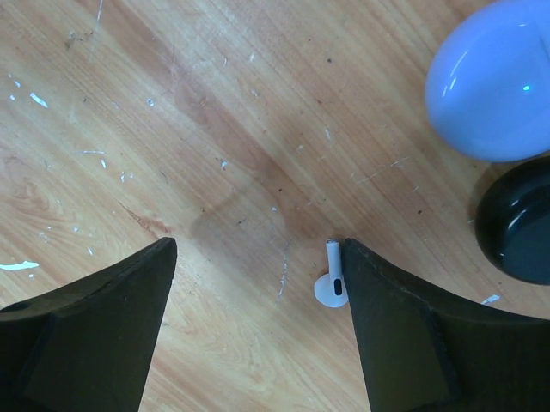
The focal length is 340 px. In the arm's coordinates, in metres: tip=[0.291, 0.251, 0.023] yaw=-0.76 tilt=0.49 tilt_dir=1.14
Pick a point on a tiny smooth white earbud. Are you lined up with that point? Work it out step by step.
Tiny smooth white earbud: pixel (329, 287)
Going straight down, the gripper lands at: (261, 238)
Error right in the picture ≈ 0.033 m
Error up in the picture ≈ -0.023 m
Picture right, in the arm's axes = (cos(yaw), sin(yaw)) = (cos(-0.76), sin(-0.76)) = (0.725, -0.689)
Picture up, in the arm's axes = (-sin(yaw), cos(yaw)) = (0.689, 0.725)
Move = error right × picture right + error up × picture up = 0.033 × (0.725, -0.689) + (-0.023) × (0.689, 0.725) = (0.008, -0.039) m
Goal = tip + move = (0.291, 0.251) + (0.008, -0.039) = (0.299, 0.212) m
Length of the move = √(0.008² + (-0.039)²) = 0.040 m
Lined up (within 0.02 m)? 0.040 ≥ 0.02, so no
